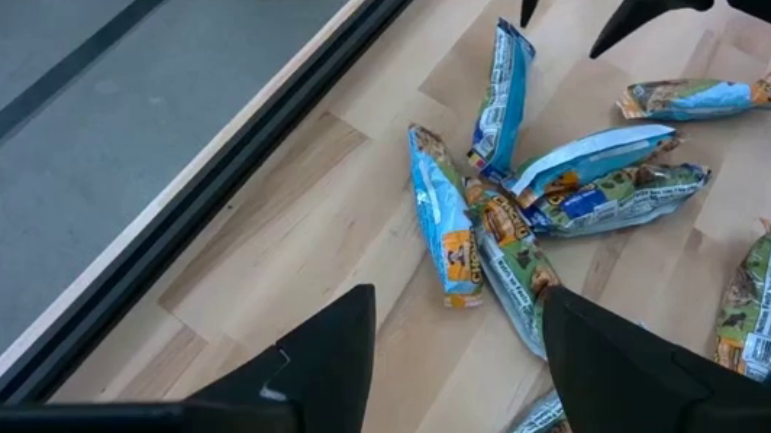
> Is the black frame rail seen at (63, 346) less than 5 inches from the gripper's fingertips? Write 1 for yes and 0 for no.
0
